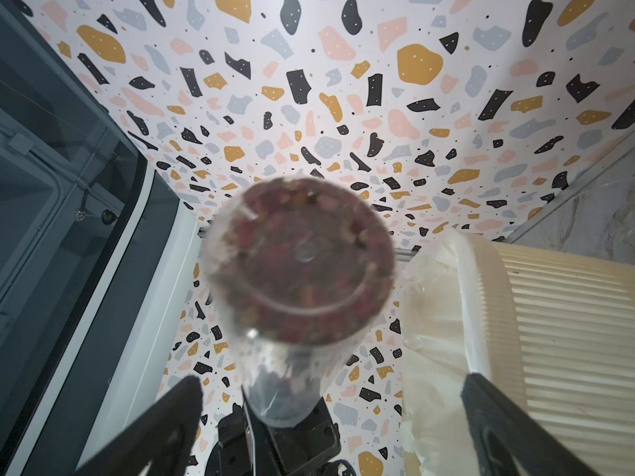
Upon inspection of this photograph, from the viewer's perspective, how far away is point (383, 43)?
0.356 m

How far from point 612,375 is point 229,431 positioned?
0.923 feet

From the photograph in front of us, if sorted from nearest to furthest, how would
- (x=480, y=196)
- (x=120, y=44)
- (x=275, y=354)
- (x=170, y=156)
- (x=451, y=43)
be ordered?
(x=275, y=354), (x=451, y=43), (x=120, y=44), (x=480, y=196), (x=170, y=156)

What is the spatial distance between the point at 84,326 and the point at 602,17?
91.99 inches

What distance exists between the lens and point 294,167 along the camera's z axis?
613 mm

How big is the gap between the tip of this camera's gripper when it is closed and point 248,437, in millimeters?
180

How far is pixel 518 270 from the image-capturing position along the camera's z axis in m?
0.174

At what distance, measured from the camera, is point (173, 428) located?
0.269ft

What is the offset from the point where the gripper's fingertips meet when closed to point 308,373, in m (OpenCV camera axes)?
(-0.009, -0.015, -0.020)

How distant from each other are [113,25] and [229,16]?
195 millimetres

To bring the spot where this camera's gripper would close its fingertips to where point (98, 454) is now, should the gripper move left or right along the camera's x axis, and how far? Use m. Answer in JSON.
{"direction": "left", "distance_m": 0.057}

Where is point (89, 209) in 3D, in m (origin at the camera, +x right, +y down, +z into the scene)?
(-1.676, -0.200, 2.080)

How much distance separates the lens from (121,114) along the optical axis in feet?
1.895

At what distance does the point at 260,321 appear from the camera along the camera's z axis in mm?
62

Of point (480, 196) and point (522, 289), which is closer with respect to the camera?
point (522, 289)

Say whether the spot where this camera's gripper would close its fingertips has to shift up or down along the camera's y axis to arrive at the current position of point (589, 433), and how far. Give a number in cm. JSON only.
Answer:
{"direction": "down", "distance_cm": 4.9}

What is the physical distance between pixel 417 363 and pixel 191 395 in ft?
1.115

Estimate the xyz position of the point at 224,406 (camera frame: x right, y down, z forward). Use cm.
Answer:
(-26.5, 45.1, 78.7)

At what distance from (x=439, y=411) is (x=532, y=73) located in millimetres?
439

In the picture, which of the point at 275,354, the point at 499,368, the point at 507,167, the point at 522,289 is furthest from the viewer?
the point at 507,167

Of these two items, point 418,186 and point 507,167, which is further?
point 418,186

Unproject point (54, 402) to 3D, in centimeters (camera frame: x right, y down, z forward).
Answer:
(-144.8, 84.8, 157.3)

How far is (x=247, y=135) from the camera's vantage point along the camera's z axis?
0.558 meters

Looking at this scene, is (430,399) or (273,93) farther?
(273,93)

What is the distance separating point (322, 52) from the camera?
1.262 feet

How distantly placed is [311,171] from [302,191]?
54.5 centimetres

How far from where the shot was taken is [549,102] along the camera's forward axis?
14.75 inches
